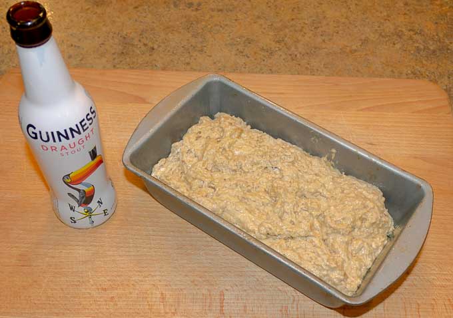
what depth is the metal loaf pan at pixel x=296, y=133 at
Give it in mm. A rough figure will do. Roughly 686 millimetres
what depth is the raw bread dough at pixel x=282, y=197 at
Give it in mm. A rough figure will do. Roughly 651 millimetres
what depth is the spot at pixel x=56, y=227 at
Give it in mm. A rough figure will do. Roughly 674 millimetres
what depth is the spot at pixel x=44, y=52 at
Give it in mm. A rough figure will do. Roughly 535 millimetres
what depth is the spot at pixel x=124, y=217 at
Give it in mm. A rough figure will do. Roughly 680 millimetres
